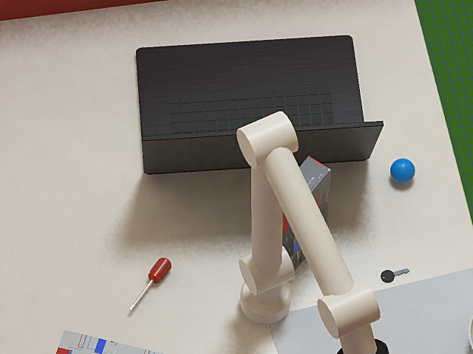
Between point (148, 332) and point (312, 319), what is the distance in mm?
250

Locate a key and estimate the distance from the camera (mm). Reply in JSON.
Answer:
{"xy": [392, 275], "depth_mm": 3134}

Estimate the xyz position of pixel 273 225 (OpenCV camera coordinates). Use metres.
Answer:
(0.052, 0.069, 2.880)

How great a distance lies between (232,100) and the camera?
10.813 ft

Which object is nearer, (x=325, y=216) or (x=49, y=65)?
(x=325, y=216)

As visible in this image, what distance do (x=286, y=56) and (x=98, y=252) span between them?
472 millimetres

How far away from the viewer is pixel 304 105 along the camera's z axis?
329.2 cm

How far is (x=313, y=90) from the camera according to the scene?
3306 millimetres

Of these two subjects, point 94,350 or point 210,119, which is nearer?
point 94,350

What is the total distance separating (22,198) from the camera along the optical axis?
3208 mm

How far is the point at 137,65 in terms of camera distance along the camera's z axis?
333.3 centimetres

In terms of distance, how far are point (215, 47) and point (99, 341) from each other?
569 mm

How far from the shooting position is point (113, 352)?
306.3 cm

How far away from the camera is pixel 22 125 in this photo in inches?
129.18

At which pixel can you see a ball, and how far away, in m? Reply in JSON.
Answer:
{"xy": [402, 170], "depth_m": 3.197}

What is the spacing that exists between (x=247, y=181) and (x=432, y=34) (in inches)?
54.32

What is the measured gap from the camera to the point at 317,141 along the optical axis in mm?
3098

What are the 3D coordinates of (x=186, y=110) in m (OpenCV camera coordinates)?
(-0.081, -0.108, 3.284)
